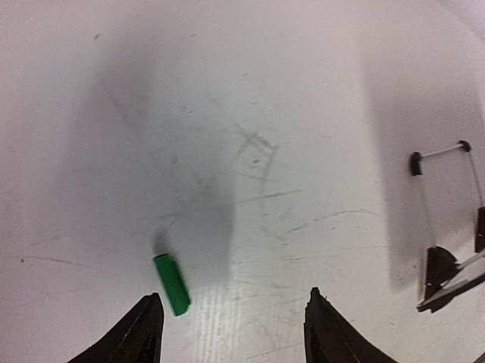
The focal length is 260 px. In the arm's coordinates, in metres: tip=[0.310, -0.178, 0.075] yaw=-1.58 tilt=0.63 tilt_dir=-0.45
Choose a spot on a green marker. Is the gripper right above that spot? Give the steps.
Green marker: at (165, 265)
Going straight down, the gripper lands at: (203, 265)
Gap right in the picture ≈ -0.025 m
Gap up in the picture ≈ 0.002 m
Picture right, in the arm's axes = (cos(yaw), sin(yaw)) = (cos(-1.58), sin(-1.58)) = (-0.009, -1.000)
Picture up, in the arm's axes = (-sin(yaw), cos(yaw)) = (1.000, -0.009)
Move = gap right * picture right + gap up * picture up = -0.025 * (-0.009, -1.000) + 0.002 * (1.000, -0.009) = (0.002, 0.025) m
New position = tip + move = (0.310, -0.178) + (0.002, 0.025) = (0.312, -0.153) m
Distance to move = sqrt(0.002^2 + 0.025^2) = 0.025 m
Lined up (within 0.02 m)? 0.025 >= 0.02, so no
